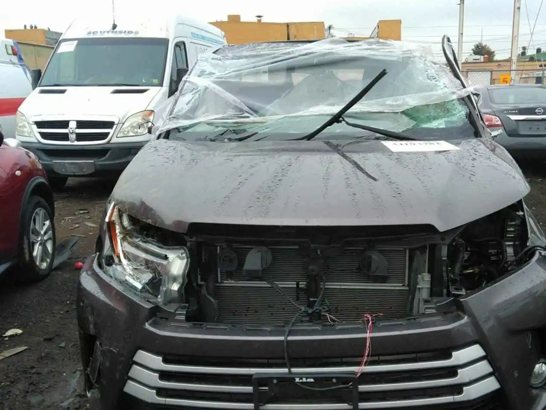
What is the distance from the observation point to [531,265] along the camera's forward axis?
230cm

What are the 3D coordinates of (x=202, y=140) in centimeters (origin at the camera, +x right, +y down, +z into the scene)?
(-38, -35, 330)

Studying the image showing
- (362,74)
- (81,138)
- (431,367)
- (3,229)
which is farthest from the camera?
(81,138)

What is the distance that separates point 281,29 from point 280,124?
26.6m

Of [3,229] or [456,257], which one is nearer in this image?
[456,257]

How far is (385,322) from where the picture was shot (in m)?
2.05

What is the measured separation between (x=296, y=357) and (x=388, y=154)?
1227 mm

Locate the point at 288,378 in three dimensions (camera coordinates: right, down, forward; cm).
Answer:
(5, 59, 200)

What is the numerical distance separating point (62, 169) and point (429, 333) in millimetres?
6946

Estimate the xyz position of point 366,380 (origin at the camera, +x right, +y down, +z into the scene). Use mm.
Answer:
(322, 600, 1996)

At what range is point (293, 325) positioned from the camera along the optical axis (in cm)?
211

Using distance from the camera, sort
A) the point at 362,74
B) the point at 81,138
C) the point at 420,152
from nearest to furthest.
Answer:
the point at 420,152 < the point at 362,74 < the point at 81,138

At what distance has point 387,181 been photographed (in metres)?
2.45

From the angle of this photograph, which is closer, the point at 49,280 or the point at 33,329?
the point at 33,329

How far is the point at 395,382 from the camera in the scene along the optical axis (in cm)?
199

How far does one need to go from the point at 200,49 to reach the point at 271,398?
9440 mm

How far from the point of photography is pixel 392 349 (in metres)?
1.96

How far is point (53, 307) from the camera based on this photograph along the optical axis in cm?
450

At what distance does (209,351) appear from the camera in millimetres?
2021

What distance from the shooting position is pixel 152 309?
2.16 meters

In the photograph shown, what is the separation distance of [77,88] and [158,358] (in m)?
7.39

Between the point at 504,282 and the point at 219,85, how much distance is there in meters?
2.31
